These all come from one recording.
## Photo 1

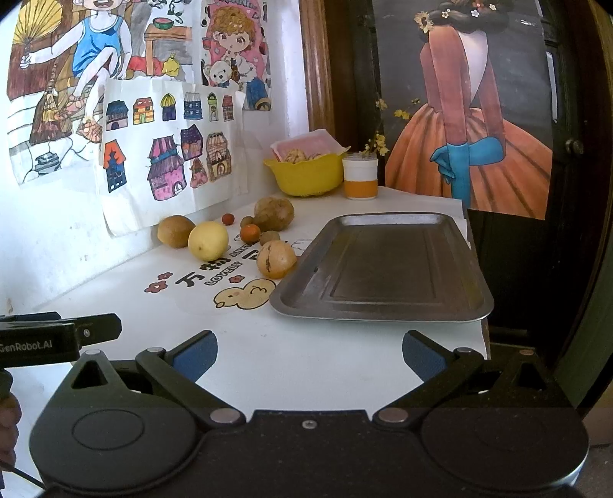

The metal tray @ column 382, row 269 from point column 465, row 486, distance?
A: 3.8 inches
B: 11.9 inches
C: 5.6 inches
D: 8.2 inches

B

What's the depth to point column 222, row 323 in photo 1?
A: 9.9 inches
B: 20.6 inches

A

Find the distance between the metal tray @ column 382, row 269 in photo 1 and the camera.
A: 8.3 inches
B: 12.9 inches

B

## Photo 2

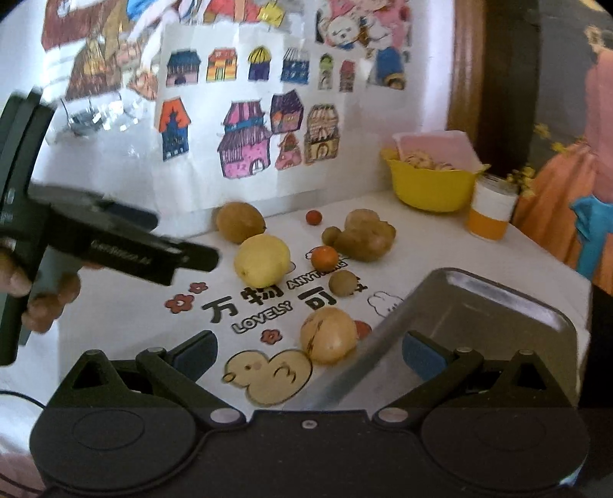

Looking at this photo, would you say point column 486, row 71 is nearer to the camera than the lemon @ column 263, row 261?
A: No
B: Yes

A

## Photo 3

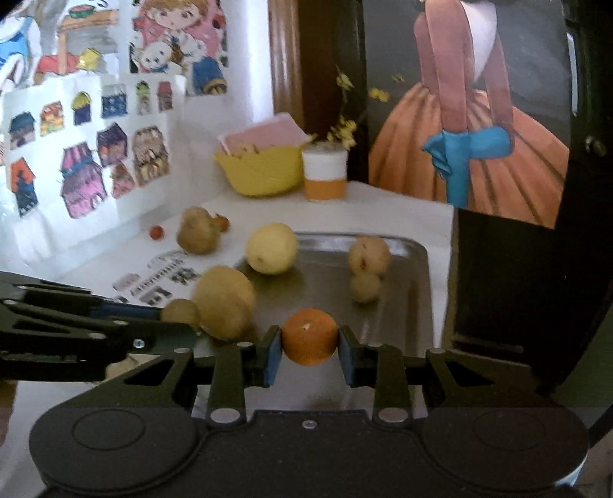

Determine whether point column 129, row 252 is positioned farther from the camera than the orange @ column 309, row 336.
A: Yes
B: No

A

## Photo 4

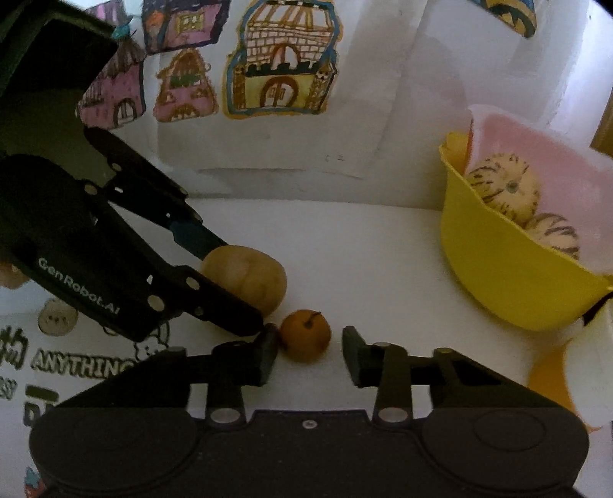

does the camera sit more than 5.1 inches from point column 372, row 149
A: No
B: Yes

B

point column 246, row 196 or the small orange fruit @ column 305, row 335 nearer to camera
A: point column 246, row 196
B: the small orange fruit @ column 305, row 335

B

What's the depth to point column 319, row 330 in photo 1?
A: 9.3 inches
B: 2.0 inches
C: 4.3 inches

A

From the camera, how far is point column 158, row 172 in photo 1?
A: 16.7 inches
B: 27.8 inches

A

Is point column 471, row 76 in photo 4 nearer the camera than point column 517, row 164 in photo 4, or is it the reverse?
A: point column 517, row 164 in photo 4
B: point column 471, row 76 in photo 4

A

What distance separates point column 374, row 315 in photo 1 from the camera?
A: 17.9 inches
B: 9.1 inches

B

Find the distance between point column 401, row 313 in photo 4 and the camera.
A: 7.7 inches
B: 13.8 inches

A

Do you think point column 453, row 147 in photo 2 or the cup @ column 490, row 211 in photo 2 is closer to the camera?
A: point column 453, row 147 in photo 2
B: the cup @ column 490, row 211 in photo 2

B

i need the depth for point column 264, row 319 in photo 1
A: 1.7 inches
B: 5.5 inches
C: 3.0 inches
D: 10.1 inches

D

